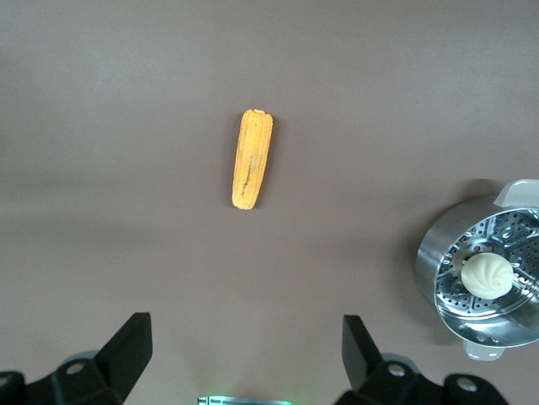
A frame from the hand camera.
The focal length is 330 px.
Going to the corn after the bun, would the gripper head right or left?
=> Left.
If the arm is centered on the corn and needs to be centered on the bun, does it move right or left in the camera view?
=> Right.
Reading the photo row by row from the bottom, which of the corn or the bun would you reach first?
=> The bun.
Treated as a south-up map, would the bun lie to the south of the corn?
=> No.
